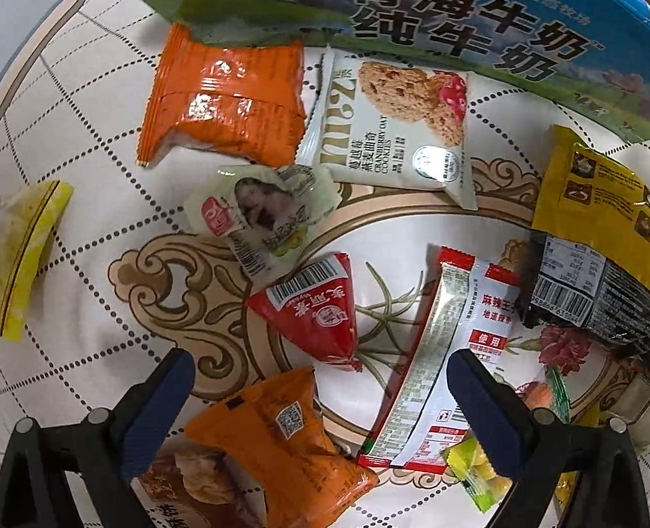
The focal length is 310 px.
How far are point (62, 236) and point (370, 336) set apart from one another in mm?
291

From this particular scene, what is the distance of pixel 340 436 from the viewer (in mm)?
213

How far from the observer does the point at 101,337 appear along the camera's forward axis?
0.680 ft

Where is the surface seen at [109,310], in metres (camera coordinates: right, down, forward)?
(-0.184, 0.041, 0.213)

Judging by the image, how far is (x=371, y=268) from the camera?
220mm

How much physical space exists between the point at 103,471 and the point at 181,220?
0.666 ft

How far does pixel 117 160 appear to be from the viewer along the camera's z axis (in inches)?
8.80

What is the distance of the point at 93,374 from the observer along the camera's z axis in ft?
0.655

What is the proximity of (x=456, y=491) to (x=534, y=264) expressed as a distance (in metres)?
0.214

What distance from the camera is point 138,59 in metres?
0.222

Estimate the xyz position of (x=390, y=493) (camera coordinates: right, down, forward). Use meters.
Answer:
(0.057, 0.200, 0.207)

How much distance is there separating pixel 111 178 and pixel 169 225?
8.5 centimetres

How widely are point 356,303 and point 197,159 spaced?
0.166m

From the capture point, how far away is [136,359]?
212 mm

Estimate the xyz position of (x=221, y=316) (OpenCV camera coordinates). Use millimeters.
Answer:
(-78, 40, 220)

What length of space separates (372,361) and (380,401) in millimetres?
34

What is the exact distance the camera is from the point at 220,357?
0.219m

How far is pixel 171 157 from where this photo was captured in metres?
0.220
